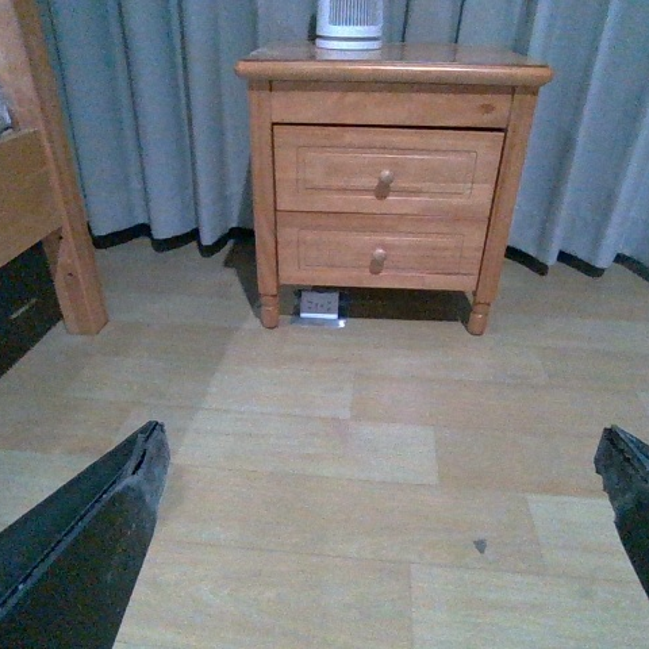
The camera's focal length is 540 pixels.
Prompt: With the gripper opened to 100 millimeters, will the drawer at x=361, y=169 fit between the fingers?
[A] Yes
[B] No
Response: B

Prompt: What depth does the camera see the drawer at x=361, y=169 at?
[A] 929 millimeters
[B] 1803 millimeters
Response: A

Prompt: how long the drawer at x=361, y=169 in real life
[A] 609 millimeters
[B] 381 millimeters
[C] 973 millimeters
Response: B

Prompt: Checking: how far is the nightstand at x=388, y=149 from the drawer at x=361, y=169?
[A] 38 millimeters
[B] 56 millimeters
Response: B

